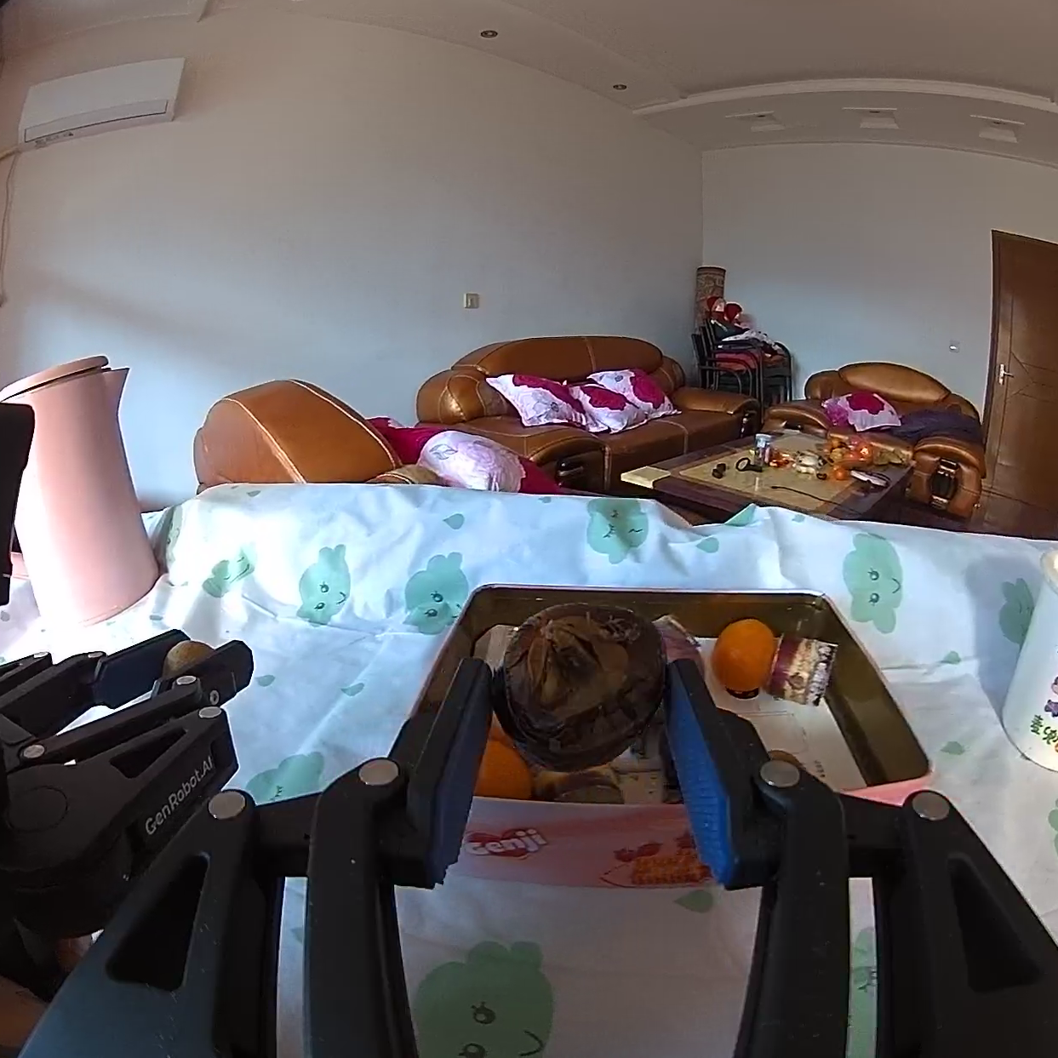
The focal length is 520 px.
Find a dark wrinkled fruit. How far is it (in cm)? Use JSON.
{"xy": [584, 690], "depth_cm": 10.7}
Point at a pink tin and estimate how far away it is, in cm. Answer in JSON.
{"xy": [892, 723], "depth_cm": 18.2}
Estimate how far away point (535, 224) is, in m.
2.88
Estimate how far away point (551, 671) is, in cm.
10.9
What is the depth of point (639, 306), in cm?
374.8
